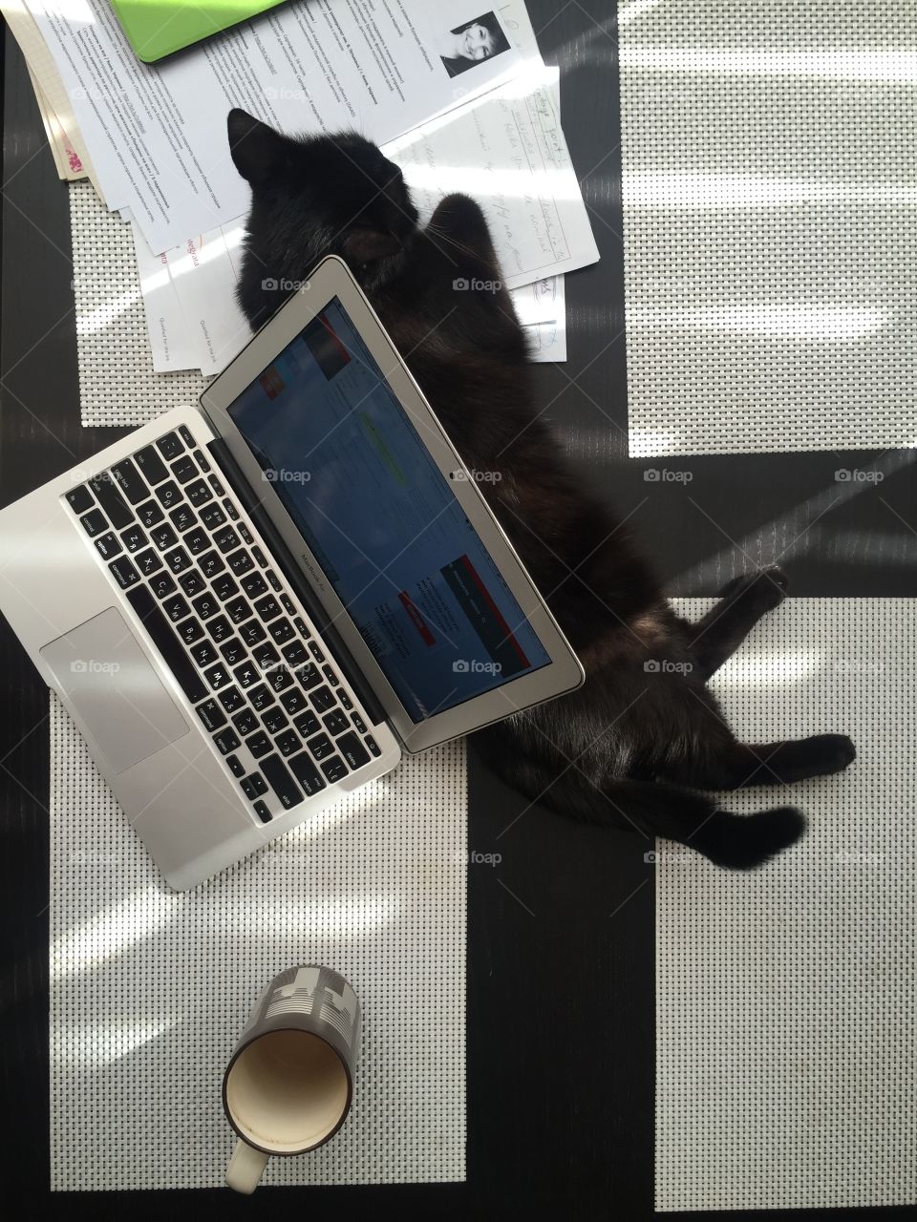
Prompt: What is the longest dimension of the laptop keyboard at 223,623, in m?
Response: Around 0.263 meters long.

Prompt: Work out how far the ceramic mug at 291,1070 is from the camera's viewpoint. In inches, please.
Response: It's 26.6 inches away.

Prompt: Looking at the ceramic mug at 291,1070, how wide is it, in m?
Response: Around 0.081 meters across.

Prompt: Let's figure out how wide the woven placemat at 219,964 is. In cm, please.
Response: The woven placemat at 219,964: about 31.3 centimeters.

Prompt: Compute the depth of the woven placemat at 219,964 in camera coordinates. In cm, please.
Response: 74.9 centimeters or so.

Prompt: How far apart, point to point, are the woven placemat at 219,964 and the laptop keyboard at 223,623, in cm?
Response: Roughly 25.6 centimeters in a straight line.

